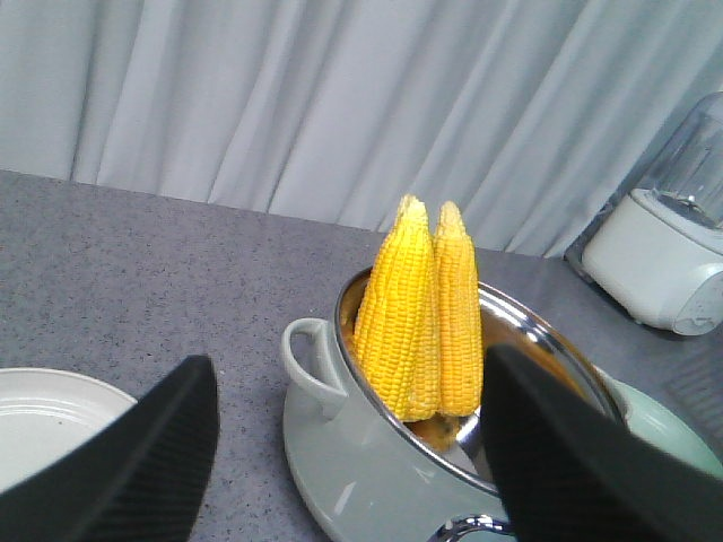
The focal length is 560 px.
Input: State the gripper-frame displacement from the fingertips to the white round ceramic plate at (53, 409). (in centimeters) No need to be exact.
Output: Roughly 20cm to the left, 17cm down and 22cm forward.
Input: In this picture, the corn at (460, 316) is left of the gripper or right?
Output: The answer is right.
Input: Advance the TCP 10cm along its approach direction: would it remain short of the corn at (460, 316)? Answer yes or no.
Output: Yes.
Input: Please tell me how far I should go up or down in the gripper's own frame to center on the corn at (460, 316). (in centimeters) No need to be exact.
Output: For the arm to point straight at the corn at (460, 316), its up/down shift in the end effector's frame is 15cm down.
